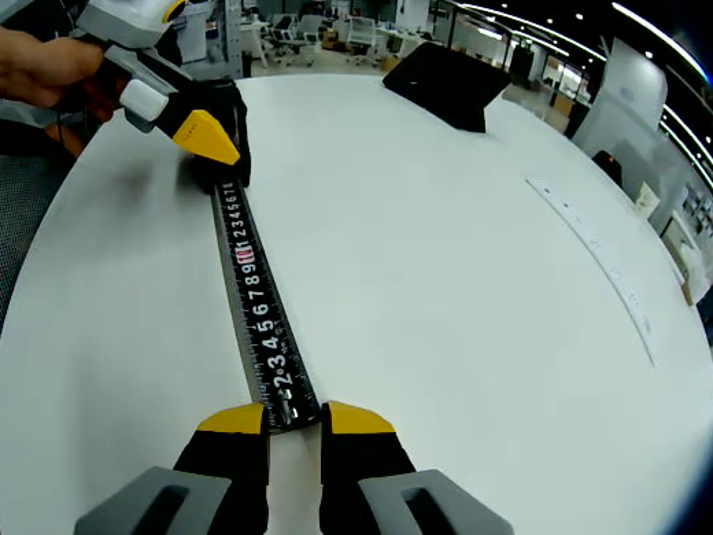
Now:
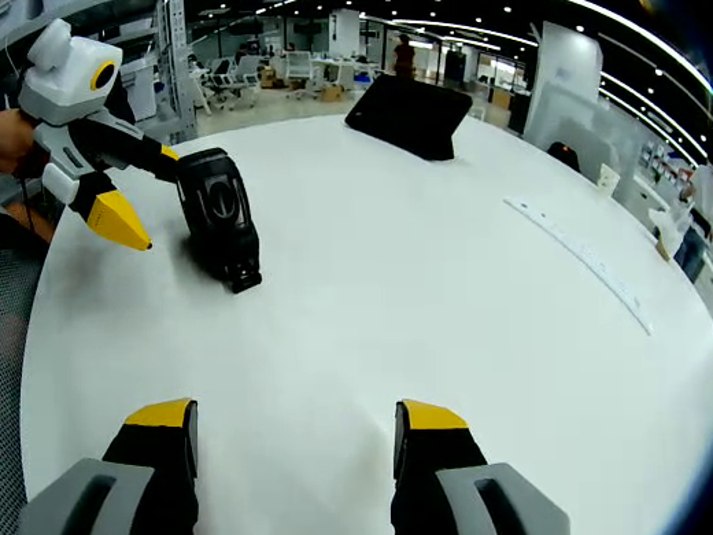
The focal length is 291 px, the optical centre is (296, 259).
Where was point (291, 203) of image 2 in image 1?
[298, 140]
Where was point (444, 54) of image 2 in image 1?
[513, 48]
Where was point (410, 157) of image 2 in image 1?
[441, 123]
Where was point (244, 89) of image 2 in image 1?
[304, 47]
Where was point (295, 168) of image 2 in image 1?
[315, 112]
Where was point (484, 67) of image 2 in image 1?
[551, 70]
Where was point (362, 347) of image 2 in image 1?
[317, 272]
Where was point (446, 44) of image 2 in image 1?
[515, 38]
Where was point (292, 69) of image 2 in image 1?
[355, 34]
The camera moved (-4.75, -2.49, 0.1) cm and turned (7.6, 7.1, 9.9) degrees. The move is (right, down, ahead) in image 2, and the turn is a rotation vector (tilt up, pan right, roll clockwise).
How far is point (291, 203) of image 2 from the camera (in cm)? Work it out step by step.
Same point in image 1: (298, 140)
Lens distortion: too large to triangulate
Depth ≈ 30.2 cm
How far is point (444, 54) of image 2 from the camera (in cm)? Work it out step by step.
Same point in image 1: (513, 48)
Lens distortion: too large to triangulate
Depth ≈ 412.0 cm
